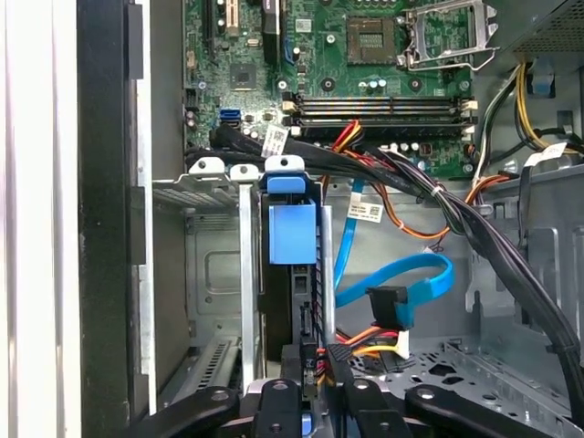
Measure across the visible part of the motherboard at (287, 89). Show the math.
Physical size ≈ 24.3 cm
Edge pixels: (184, 89), (471, 89)
Apparent size = 471 - 184 = 287 px
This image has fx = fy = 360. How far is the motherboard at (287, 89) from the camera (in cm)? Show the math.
Distance = focal length · physical size / apparent size = 360 · 24.3 / 287 = 30.5 cm
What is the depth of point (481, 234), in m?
0.226
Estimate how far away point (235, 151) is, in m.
0.251
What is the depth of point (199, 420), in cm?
9.9
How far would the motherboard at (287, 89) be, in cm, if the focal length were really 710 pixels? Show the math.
Distance = focal length · physical size / apparent size = 710 · 24.3 / 287 = 60.1 cm
